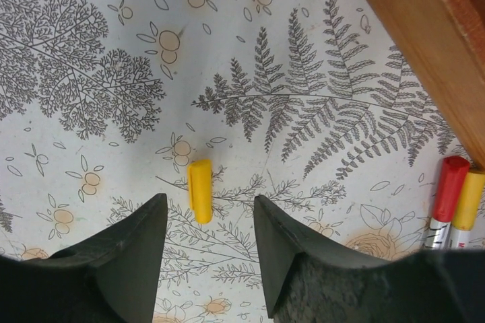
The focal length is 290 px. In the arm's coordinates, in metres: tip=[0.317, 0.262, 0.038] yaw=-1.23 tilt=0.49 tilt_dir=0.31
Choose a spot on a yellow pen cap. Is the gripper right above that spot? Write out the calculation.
Yellow pen cap: at (199, 173)
Spot straight below the gripper: (209, 177)
Error right in the image ≈ -0.006 m
Error up in the image ≈ 0.003 m
Image right, in the arm's axes = (cos(yaw), sin(yaw)) = (cos(-1.23), sin(-1.23)) = (0.334, -0.942)
Image up, in the arm's axes = (-sin(yaw), cos(yaw)) = (0.942, 0.334)
Move = error right × image right + error up × image up = -0.006 × (0.334, -0.942) + 0.003 × (0.942, 0.334) = (0.001, 0.007) m
Goal = tip + move = (0.317, 0.262) + (0.001, 0.007) = (0.318, 0.269) m
Length of the move = √(0.001² + 0.007²) = 0.007 m
Lined up (within 0.02 m)? 0.007 < 0.02, so yes
